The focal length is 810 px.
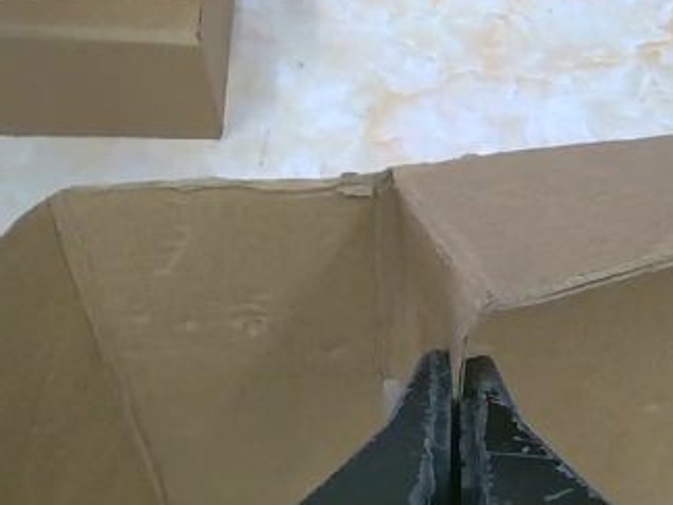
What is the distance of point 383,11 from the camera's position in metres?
0.421

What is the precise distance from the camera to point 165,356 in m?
0.204

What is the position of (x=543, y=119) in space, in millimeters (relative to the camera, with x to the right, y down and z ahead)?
(100, -65, 386)

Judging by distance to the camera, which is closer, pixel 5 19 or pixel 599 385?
pixel 599 385

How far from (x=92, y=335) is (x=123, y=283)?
0.055ft

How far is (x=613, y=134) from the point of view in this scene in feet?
1.252

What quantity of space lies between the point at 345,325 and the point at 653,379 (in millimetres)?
87

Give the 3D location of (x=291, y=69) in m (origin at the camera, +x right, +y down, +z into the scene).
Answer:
(-0.020, -0.088, 0.400)

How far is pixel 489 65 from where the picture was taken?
0.403 metres

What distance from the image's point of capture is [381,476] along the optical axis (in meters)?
0.091

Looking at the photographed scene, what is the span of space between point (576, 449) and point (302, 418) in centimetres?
7.9

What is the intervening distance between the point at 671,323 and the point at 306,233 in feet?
0.319

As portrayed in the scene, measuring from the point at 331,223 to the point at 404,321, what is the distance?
1.08 inches

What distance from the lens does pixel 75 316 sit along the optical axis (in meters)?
0.192

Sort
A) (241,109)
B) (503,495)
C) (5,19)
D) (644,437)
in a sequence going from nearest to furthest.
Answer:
(503,495) < (644,437) < (5,19) < (241,109)

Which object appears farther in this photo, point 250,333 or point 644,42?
point 644,42

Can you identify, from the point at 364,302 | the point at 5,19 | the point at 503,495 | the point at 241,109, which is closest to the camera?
the point at 503,495

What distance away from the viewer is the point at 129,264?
0.188 metres

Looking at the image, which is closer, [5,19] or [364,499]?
[364,499]

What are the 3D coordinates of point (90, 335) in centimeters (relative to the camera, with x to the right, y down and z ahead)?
(-5.6, 1.9, 19.8)

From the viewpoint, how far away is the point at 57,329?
7.40 inches

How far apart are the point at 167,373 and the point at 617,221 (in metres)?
0.119

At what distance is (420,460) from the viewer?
9.5cm
